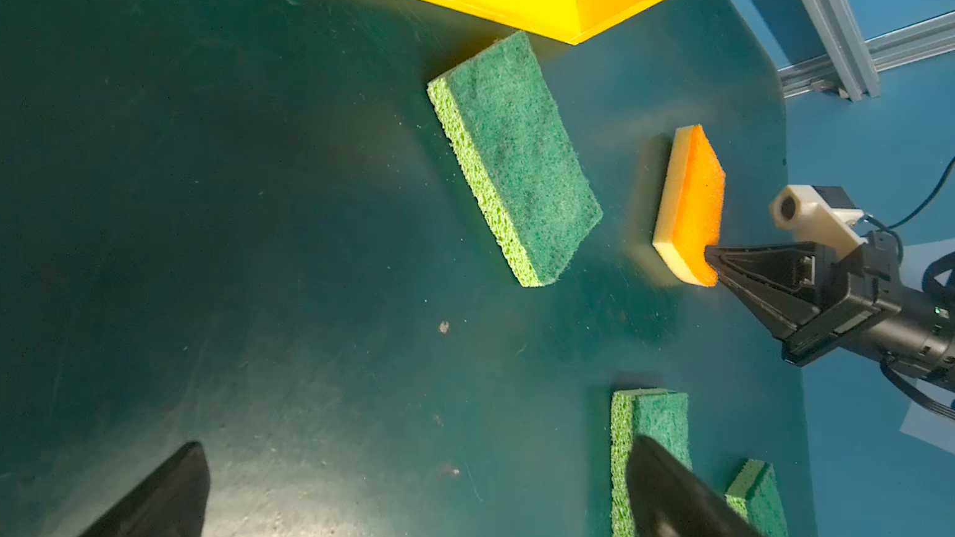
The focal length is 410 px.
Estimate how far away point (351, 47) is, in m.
0.186
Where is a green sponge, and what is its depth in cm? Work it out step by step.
Pixel: (494, 103)
Endpoints: (474, 57), (566, 265)
Size in pixels = √((566 - 474)² + (265 - 57)²) = 227 px
True size ≈ 11.5 cm
Depth = focal length × true size / size in pixels = 410 × 11.5 / 227 = 20.8 cm
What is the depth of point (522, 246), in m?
0.217
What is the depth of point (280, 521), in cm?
14.8
